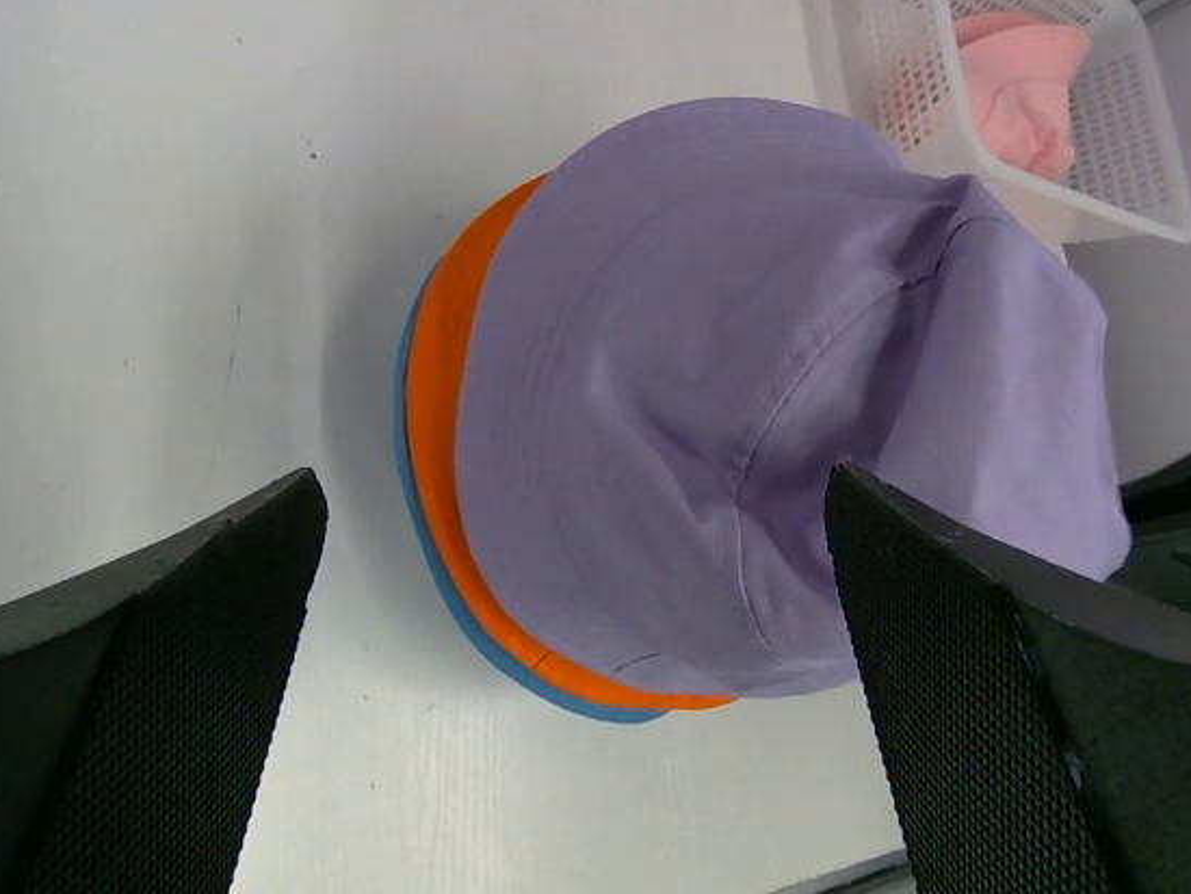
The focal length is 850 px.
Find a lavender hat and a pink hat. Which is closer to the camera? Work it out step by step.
Lavender hat: at (748, 397), depth ≈ 23.9 cm
Pink hat: at (1023, 83), depth ≈ 76.0 cm
Depths: 23.9 < 76.0
Closer: lavender hat
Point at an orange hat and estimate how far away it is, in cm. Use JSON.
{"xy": [449, 418], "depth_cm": 32.9}
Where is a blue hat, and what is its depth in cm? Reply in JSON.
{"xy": [401, 427], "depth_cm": 33.9}
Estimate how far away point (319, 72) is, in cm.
46.8
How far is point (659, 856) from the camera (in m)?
0.461
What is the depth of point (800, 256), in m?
0.244
